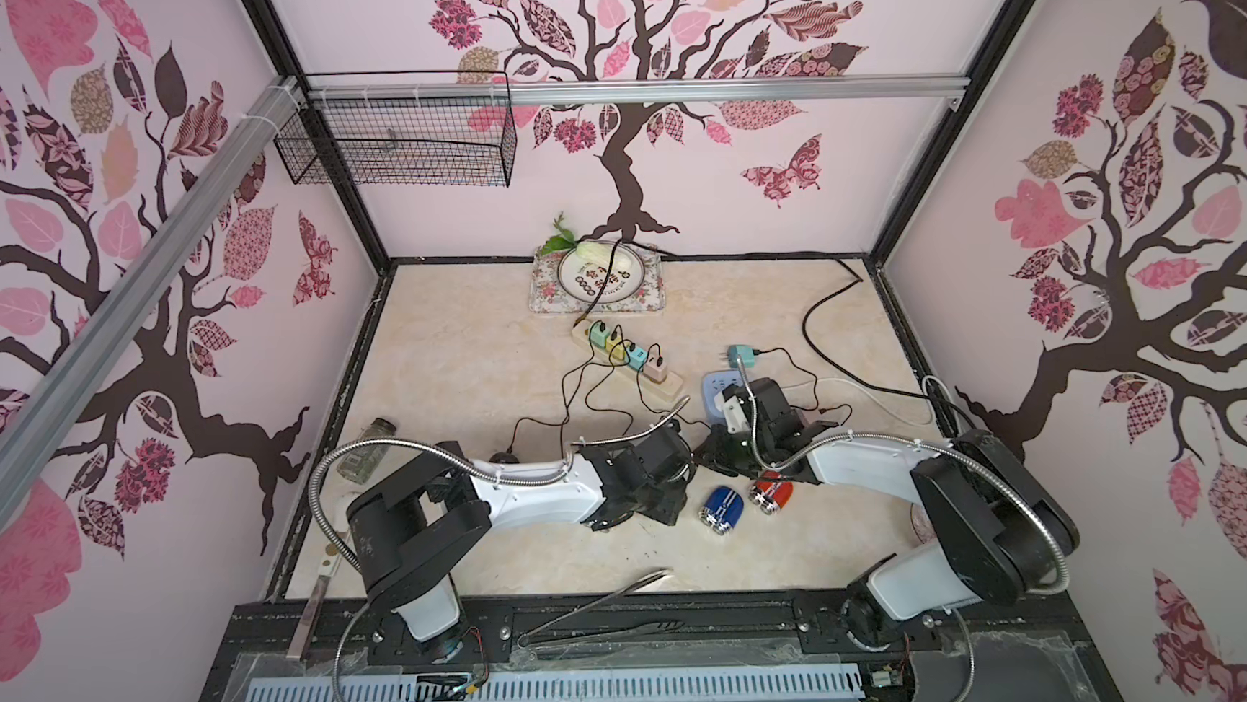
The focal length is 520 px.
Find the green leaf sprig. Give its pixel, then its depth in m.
(564, 240), 1.206 m
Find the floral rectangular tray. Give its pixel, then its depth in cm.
(546, 294), 115.9 cm
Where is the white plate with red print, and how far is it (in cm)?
(582, 278), 118.2 cm
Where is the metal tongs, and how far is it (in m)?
(535, 634), 0.740 m
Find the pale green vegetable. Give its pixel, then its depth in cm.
(590, 250), 118.7 cm
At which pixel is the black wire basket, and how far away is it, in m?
(393, 128), 0.955 m
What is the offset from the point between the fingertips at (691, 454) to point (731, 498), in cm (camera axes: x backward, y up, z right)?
6.7, -5.4, 5.4
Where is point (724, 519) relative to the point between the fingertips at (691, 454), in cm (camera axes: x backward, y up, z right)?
8.6, -7.9, 3.8
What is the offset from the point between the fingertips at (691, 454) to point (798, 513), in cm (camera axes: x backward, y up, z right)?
5.1, -8.3, 16.8
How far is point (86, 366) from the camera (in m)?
0.530
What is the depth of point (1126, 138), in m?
0.682
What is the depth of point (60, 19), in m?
0.537
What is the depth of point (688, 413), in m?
0.982
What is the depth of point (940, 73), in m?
0.951
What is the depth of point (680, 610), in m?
0.782
